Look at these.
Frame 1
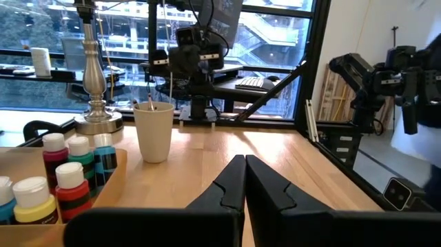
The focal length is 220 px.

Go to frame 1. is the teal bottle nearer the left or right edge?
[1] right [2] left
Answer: 2
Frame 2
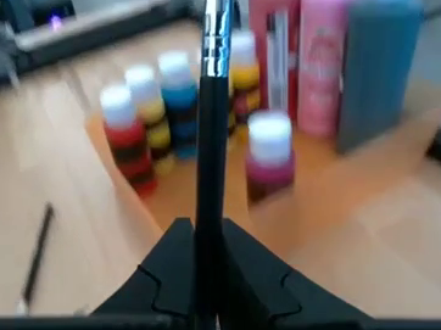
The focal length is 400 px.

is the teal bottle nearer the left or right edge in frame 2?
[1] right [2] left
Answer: 1
